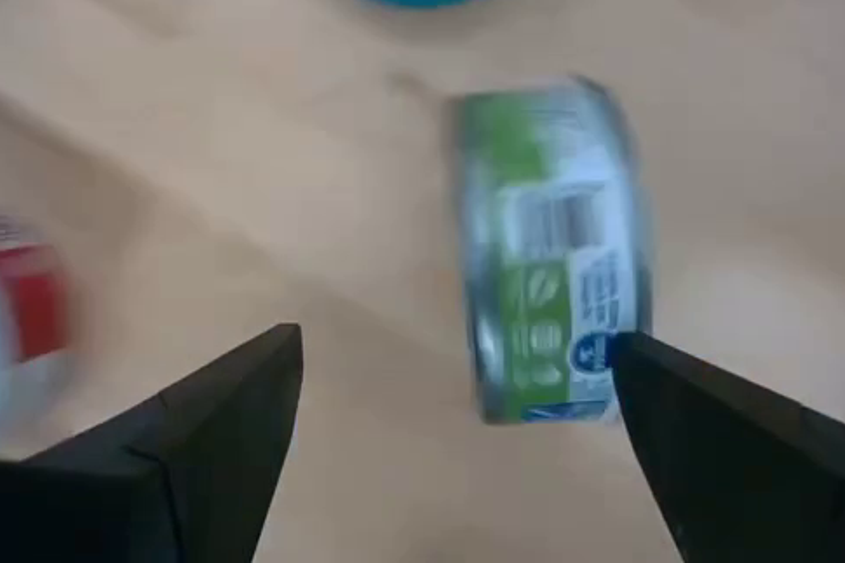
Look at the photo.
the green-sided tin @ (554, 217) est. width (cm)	4
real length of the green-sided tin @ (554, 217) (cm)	7
